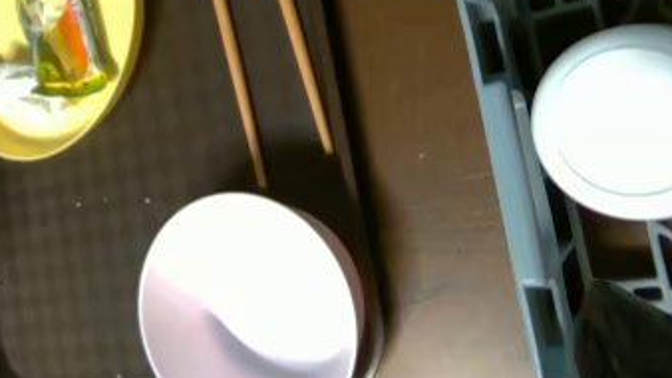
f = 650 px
### Suppose the small white cup near 649,104 stays put and the wooden chopstick near 297,28 gets nudged away from it. Seen from the camera, does the wooden chopstick near 297,28 slide right or left?
left

### To push the small white cup near 649,104 aside, should the gripper travel along the left or right part of the frame?
right

### If the photo is revealed on screen with a downward wipe, which of the small white cup near 649,104 or the wooden chopstick near 297,28 shows up first?
the wooden chopstick

